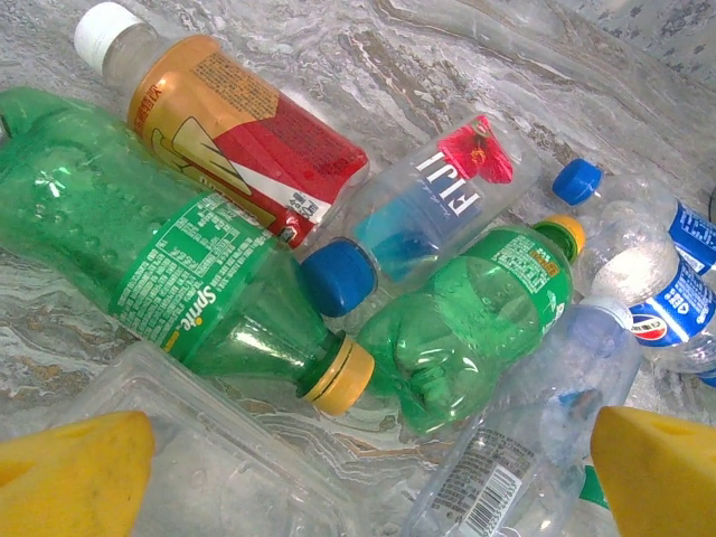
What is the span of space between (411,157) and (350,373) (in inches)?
4.33

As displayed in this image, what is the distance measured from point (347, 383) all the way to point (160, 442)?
79 millimetres

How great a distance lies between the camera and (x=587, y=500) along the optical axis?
0.660ft

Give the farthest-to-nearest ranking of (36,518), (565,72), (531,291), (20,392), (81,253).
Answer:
(565,72) → (531,291) → (20,392) → (81,253) → (36,518)

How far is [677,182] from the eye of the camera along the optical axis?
427 millimetres

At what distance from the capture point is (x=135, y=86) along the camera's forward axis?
0.565 feet

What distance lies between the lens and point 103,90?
215 mm

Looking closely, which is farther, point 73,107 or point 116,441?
point 73,107

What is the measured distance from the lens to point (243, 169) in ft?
0.57

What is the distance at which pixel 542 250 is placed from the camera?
0.22 meters

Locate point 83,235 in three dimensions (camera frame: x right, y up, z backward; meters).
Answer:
(-0.089, 0.011, -0.139)

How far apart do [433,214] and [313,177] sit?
58 millimetres

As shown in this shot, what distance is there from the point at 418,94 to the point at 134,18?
0.19m

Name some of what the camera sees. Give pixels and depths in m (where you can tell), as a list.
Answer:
- smaller green bottle [470, 324]: 0.186 m
- clear plastic tray [203, 449]
- green Sprite bottle [135, 257]: 0.139 m
- Fiji bottle [431, 206]: 0.202 m
- orange-red bottle [241, 139]: 0.174 m

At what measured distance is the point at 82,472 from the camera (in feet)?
0.24

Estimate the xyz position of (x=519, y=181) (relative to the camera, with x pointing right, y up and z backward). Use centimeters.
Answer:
(8.6, 4.8, -24.2)

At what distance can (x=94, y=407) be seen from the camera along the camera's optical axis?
167 mm

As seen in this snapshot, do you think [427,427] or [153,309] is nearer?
[153,309]
